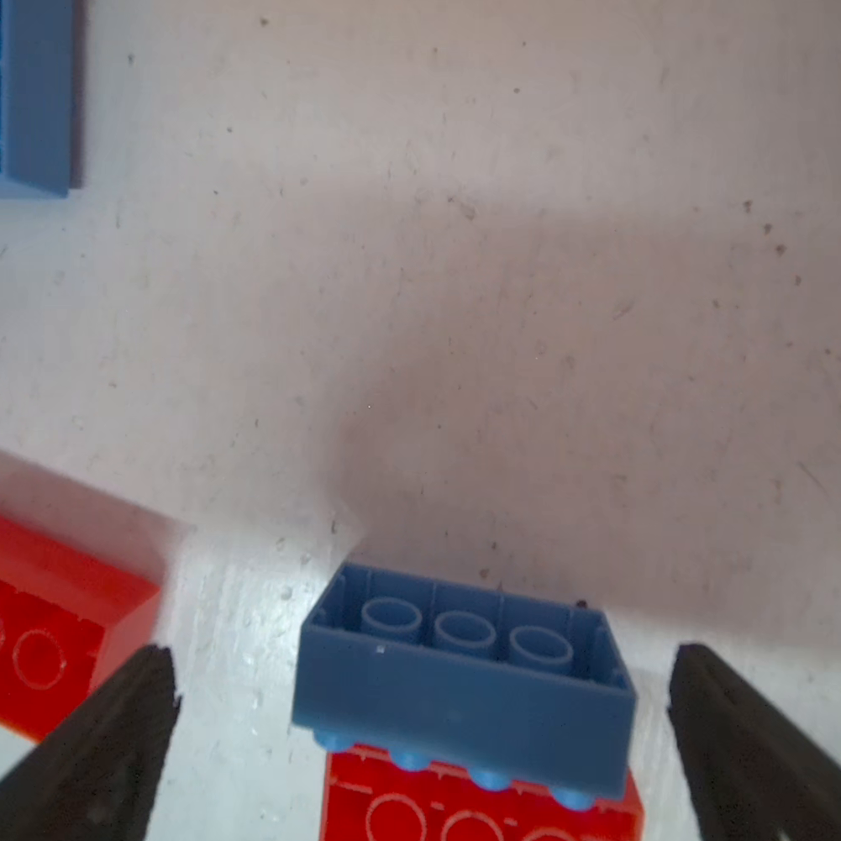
Prompt: Would you need to slide right to line up with the red brick at pixel 480,820? (Y/N)
Response: Y

Prompt: Do the fingers need to come up or go down in the wrist cam's view to aim at the red brick at pixel 480,820?
Response: Down

